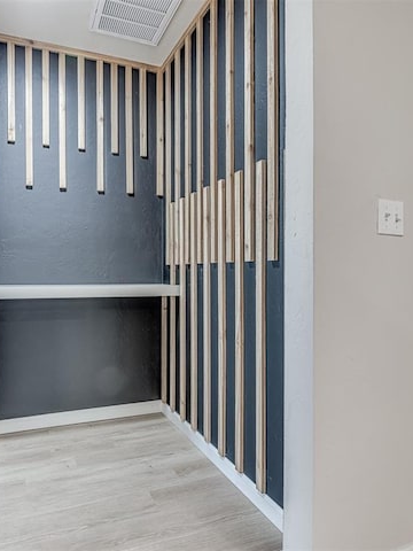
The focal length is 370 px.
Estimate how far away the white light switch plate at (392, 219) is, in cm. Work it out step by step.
Edges: (390, 199), (390, 235)
Actual size ≈ 12.6 cm
Size in the image = 235 − 199 = 36 px
Depth = focal length × actual size / size in the image = 370 × 12.6 / 36 = 129.5 cm
